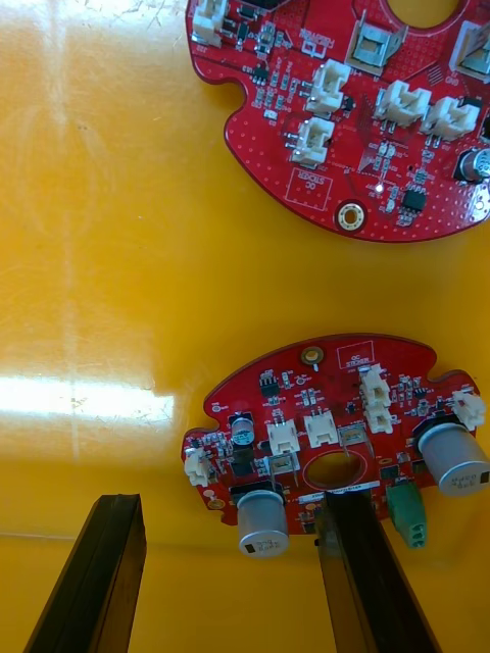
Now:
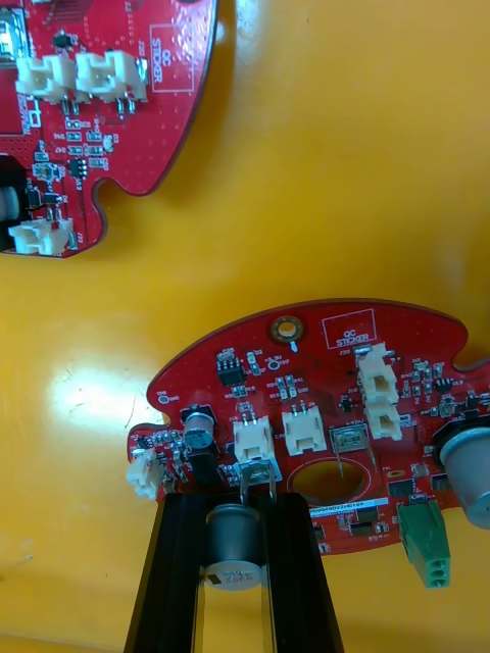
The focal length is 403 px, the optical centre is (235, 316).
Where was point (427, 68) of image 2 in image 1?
out of view
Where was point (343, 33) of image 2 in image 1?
out of view
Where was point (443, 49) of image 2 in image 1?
out of view
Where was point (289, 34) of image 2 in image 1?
out of view
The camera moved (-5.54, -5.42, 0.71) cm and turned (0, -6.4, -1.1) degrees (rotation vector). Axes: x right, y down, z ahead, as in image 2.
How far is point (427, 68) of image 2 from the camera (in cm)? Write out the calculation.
In image 1: out of view, so can't triangulate
Estimated depth ≈ 7.2 cm
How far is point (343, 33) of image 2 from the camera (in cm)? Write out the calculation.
In image 1: out of view, so can't triangulate
Estimated depth ≈ 7.2 cm
